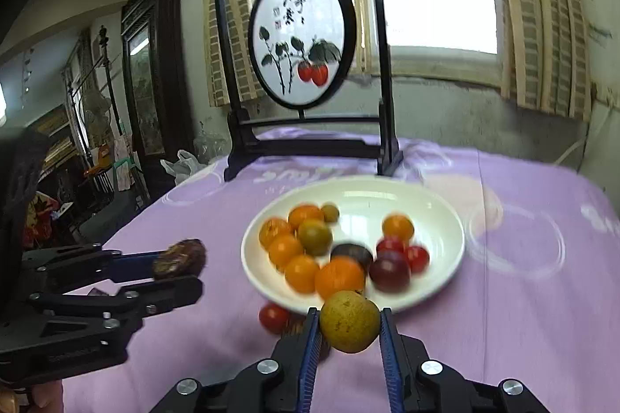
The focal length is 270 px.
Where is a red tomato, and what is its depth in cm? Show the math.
Position in the image: (418, 258)
Endpoints: (414, 245), (422, 271)
Size in pixels = sqrt((422 - 414)^2 + (271 - 245)^2) = 27 px
Physical size ≈ 2.7 cm
Distance = focal length * physical size / size in pixels = 270 * 2.7 / 27 = 27.0 cm
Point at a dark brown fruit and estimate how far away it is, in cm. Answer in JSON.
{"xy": [186, 258], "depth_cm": 14.1}
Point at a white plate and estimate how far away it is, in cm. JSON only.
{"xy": [365, 200], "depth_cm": 39.4}
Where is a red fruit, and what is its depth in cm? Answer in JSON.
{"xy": [321, 71], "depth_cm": 37.9}
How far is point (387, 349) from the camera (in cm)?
9.4
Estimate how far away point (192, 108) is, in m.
1.304
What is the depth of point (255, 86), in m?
1.006
